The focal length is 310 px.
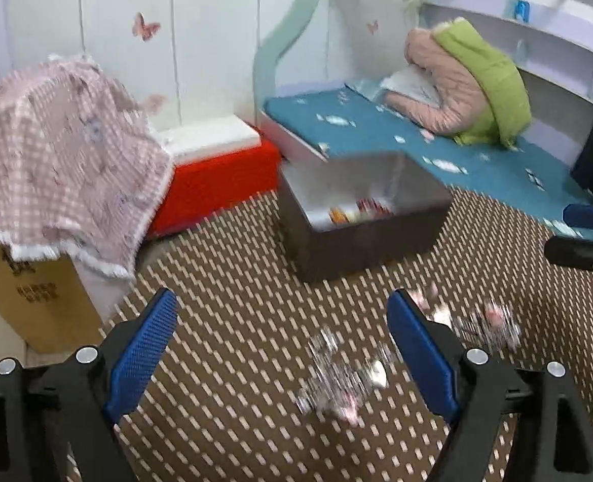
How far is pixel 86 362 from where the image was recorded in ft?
0.215

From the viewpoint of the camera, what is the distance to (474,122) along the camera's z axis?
1.108 meters

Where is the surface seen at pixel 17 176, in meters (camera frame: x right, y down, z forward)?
(-0.542, -0.108, 0.413)

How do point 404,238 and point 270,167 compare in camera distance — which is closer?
point 404,238

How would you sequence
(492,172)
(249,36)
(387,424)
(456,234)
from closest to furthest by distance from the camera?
(387,424), (456,234), (492,172), (249,36)

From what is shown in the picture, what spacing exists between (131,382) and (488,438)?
91 mm

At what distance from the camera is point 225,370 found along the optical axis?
0.205 metres

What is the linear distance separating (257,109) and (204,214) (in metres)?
0.607

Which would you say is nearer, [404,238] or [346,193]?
[404,238]

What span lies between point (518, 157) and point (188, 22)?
1.599m

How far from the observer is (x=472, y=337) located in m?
0.223

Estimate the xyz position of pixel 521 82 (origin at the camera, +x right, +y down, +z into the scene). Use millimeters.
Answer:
(1062, -693, 1021)

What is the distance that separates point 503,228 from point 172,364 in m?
0.383

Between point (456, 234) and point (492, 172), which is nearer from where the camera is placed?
point (456, 234)

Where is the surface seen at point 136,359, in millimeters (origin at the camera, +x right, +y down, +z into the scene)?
(-46, 36, 78)

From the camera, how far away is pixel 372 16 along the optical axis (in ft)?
4.562

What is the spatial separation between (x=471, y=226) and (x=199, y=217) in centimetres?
112.4

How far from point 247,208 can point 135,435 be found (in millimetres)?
257

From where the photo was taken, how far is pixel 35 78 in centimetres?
47.6

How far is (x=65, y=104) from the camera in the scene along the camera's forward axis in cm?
59.3

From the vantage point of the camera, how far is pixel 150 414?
0.172 metres

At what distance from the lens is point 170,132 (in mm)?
1268

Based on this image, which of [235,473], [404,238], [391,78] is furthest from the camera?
[391,78]
